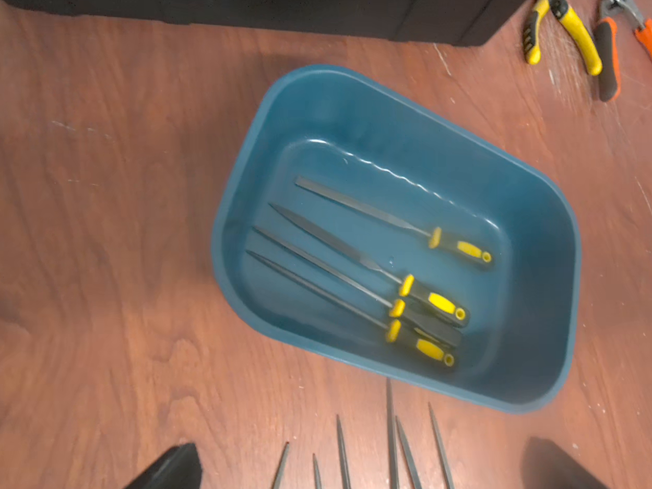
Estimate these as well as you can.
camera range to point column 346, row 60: 30.8 centimetres.
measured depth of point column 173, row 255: 24.7 centimetres.
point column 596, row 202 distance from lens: 34.8 centimetres.
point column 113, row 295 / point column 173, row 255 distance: 4.0 centimetres.
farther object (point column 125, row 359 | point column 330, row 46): Point column 330, row 46.
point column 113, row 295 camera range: 23.5 centimetres.
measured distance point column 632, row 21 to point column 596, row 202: 26.4 centimetres.
